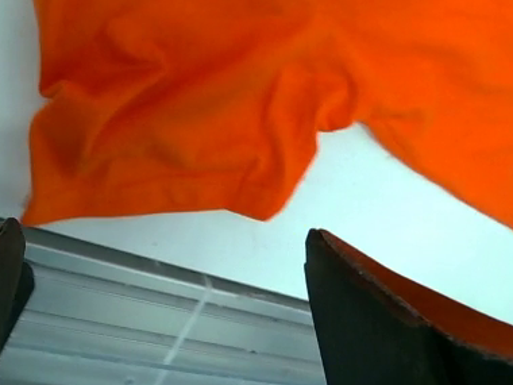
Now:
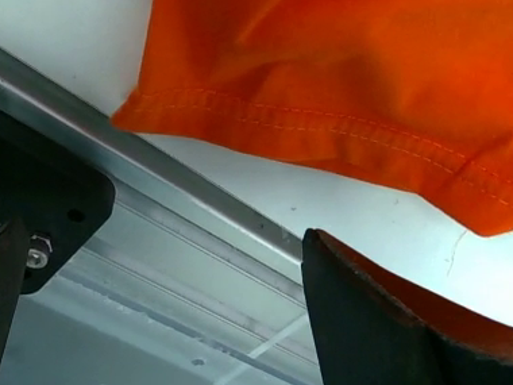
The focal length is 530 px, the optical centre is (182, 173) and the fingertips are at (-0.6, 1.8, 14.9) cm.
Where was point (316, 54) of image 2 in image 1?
[131, 149]
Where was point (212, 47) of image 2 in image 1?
[71, 162]
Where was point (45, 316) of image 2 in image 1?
out of view
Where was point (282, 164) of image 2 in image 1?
[138, 216]
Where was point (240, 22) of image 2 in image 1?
[83, 145]
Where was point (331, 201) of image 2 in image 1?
[176, 231]
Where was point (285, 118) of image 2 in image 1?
[128, 188]
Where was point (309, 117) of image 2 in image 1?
[142, 184]
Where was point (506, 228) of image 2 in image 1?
[276, 212]
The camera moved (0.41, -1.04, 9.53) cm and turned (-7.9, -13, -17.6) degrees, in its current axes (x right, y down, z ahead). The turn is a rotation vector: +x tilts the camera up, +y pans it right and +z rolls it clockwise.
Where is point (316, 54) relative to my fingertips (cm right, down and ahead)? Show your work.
In image 1: (131, 149)
Lens distortion: small
Corrected for the turn = (131, 149) rotated by (7.9, 13, 17.6) degrees = (272, 79)
Disparity in x = 272 - 316 = -44 px
Pixels from centre = 272 - 182 = 90 px
Depth = (focal length × move right - pixels from centre × move ahead) / disparity = (530 × 0.41 - 90 × 9.53) / (-44) = (217.3 - 857.7) / (-44) = -640.4 / (-44) = 14.6 cm
Right of the camera = (x - centre x) × depth / focal length = (316 - 182) × 14.6 / 530 = 3.7 cm
Down from the camera = (y - centre y) × depth / focal length = (54 - 173) × 14.6 / 530 = -3.3 cm
Offset = (right, down, depth) - fingertips = (3.7, -3.3, 14.6) - (-0.6, 1.8, 14.9) = (4.3, -5.1, -0.3) cm
If I closed now, would that point be between the fingertips? no
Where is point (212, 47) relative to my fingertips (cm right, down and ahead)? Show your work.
In image 1: (71, 162)
Lens distortion: small
Corrected for the turn = (71, 162) rotated by (7.9, 13, 17.6) degrees = (210, 75)
Disparity in y = 75 - 47 = 28 px
Pixels from centre = 75 - 173 = -98 px
Depth = (focal length × move down - pixels from centre × move ahead) / disparity = (530 × (-1.04) - (-98) × 9.53) / 28 = (-551.2 - (-933.94)) / 28 = 382.74 / 28 = 13.7 cm
Right of the camera = (x - centre x) × depth / focal length = (212 - 182) × 13.7 / 530 = 0.8 cm
Down from the camera = (y - centre y) × depth / focal length = (47 - 173) × 13.7 / 530 = -3.3 cm
Offset = (right, down, depth) - fingertips = (0.8, -3.3, 13.7) - (-0.6, 1.8, 14.9) = (1.4, -5.1, -1.2) cm
If I closed now, would that point be between the fingertips? no
